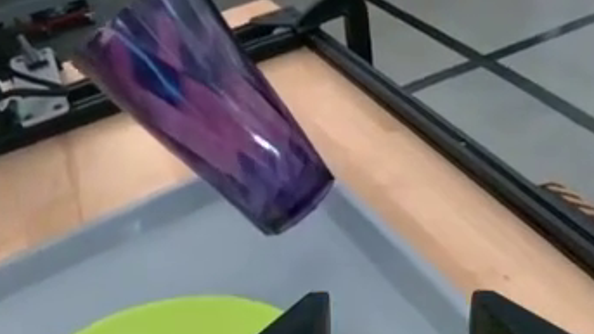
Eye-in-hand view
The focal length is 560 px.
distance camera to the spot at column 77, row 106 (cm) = 64.0
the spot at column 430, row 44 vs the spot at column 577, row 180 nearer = spot at column 577, row 180
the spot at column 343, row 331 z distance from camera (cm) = 35.8
